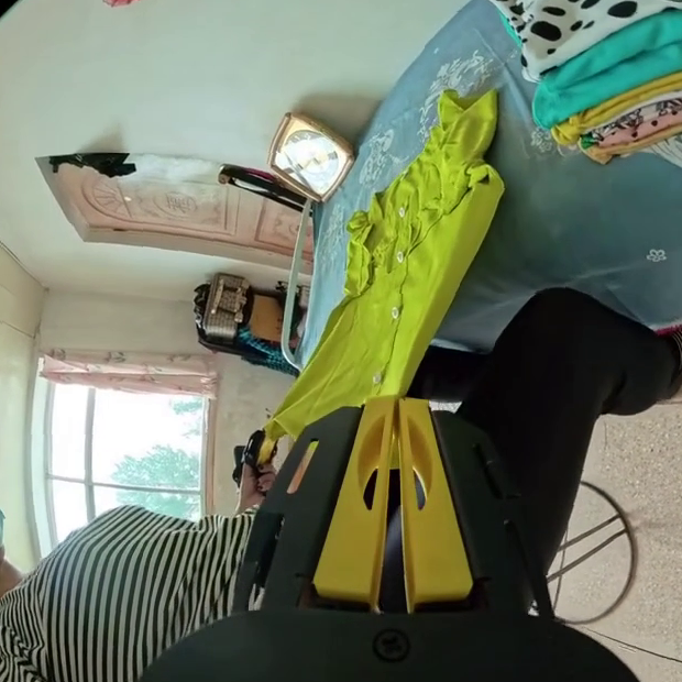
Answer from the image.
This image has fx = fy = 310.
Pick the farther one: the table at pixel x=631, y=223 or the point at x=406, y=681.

table at pixel x=631, y=223

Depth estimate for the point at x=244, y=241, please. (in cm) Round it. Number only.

260

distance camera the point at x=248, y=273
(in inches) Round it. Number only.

115

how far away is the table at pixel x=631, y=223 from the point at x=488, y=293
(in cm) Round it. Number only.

26

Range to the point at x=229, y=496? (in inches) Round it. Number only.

128

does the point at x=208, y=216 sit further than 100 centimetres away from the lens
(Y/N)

Y

